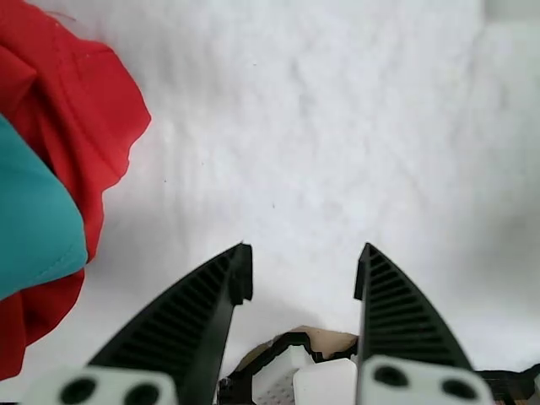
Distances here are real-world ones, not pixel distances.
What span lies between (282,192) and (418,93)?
75 millimetres

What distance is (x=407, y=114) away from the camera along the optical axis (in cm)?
16.7

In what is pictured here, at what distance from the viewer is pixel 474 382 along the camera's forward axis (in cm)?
7.3

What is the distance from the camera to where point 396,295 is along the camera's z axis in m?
0.101

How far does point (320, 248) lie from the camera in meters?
0.213

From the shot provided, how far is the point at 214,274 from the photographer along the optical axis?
0.389ft

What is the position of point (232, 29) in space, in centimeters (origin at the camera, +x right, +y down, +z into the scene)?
(-1.4, -6.4, 14.1)

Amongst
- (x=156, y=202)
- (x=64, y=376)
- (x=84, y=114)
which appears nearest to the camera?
(x=64, y=376)

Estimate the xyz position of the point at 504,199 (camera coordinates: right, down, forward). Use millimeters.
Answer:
(122, -2, 200)

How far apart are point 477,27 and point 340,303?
0.549 feet

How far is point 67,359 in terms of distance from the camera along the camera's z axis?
26.2 cm

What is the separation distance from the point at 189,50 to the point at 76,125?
0.049 m

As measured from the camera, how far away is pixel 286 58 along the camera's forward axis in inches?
5.87

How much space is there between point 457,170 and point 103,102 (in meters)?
0.160

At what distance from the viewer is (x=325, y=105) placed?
16.2 centimetres

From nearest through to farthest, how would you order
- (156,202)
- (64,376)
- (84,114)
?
(64,376), (84,114), (156,202)

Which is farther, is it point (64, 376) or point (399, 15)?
point (399, 15)

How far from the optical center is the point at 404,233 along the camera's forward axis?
8.27 inches

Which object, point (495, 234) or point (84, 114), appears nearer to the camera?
point (84, 114)

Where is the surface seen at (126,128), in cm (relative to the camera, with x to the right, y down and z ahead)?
(-5.5, -2.9, 14.7)

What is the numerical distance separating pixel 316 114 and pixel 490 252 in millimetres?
141

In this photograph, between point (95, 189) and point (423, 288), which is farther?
point (423, 288)

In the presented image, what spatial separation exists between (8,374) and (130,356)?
135mm
